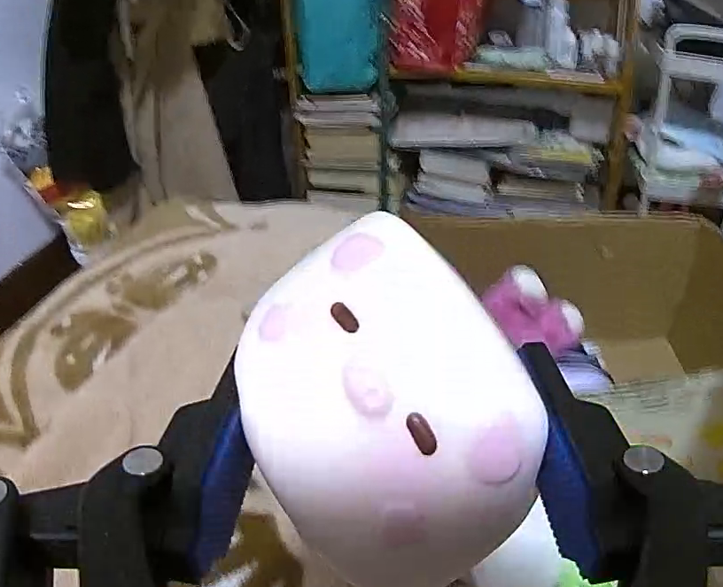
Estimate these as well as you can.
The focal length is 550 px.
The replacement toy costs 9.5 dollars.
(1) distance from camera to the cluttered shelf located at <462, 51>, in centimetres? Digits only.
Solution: 97.0
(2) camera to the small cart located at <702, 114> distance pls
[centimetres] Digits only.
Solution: 91.1
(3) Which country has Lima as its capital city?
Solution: Peru
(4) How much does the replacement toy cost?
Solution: 9.5 dollars
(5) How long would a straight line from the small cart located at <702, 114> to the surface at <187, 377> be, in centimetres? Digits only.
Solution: 105.8
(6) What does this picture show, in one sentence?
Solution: It shows a gripper holding a white and pink toy in a cluttered room, with a cardboard box and a patterned blanket behind it.
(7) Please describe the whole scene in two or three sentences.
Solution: A black gripper holds a soft-looking white and pink toy with a simple face up close to the camera. Behind it are a beige patterned blanket and an open cardboard box with a pink toy in it. Further back there are hanging clothes and shelves stacked with books and papers.
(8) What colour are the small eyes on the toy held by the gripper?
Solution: Dark brown
